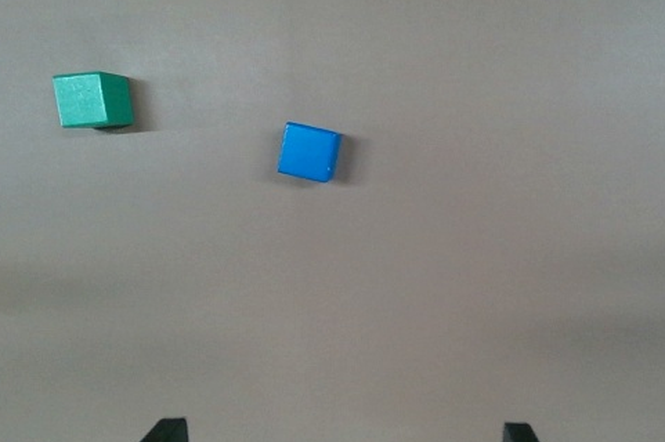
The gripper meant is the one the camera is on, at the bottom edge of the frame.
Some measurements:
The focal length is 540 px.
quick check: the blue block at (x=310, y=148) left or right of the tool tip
left

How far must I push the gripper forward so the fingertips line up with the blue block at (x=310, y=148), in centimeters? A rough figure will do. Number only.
37

